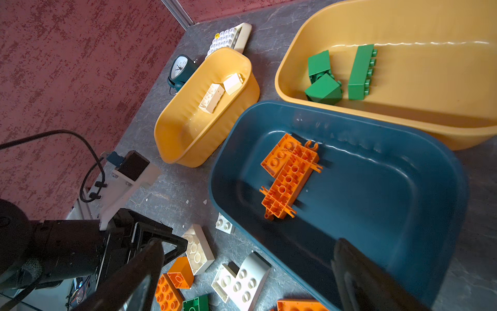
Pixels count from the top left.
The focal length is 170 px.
Relative to where the gripper currently aims, the green brick at pixel (359, 80) lies 149 mm to the right and 65 mm up.
Depth-wise, along the approach, the orange brick at pixel (180, 273) lies in front of the fingers by 100 mm.
The arm's lateral step to align the jaws with the orange brick at pixel (180, 273) is 103 mm to the left.
Seen from the wrist camera, the white block at pixel (199, 253) sits off the gripper axis vertically, at 169 mm down.
With respect to the gripper tips, the lateral displacement of the white block at pixel (199, 253) is 74 mm to the left.
